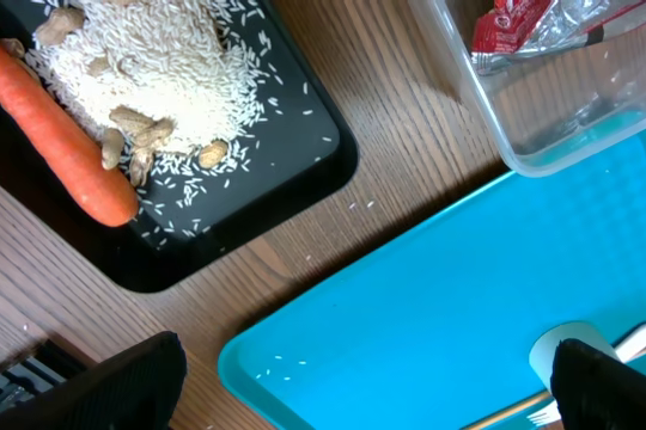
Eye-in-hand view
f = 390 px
Question: How much space is there between your fingertips and the carrot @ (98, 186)? Answer in centimetres.
Answer: about 22.5 cm

Question: Tell me if the tool tip is pointed at the black tray @ (303, 165) with no more than 3 cm of miss.
Answer: no

Question: Is the separation between the teal tray @ (394, 350) and the tool tip below 13 cm?
Answer: no

Question: Tell me the distance from the viewpoint to the black tray @ (303, 165). Answer in centimetres.
Answer: about 27.5 cm

